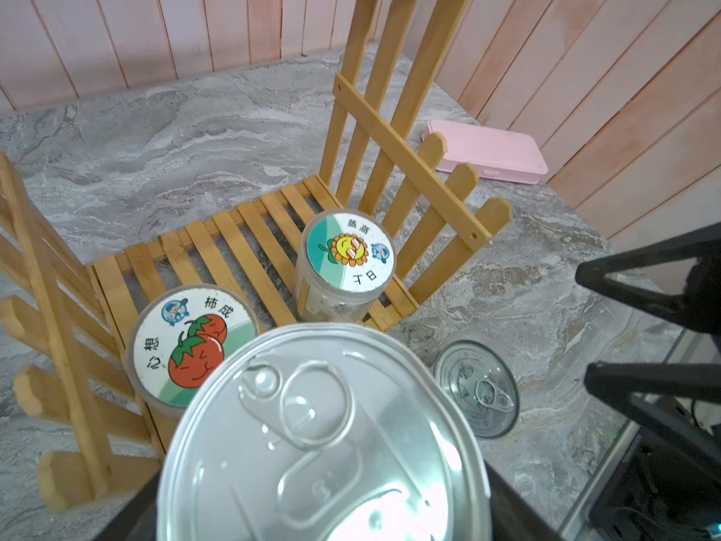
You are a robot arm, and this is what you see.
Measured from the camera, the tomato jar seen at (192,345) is 7 in away.
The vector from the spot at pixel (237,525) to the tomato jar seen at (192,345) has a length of 6 in.
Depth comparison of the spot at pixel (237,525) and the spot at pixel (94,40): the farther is the spot at pixel (94,40).
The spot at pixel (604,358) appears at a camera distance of 17 in.
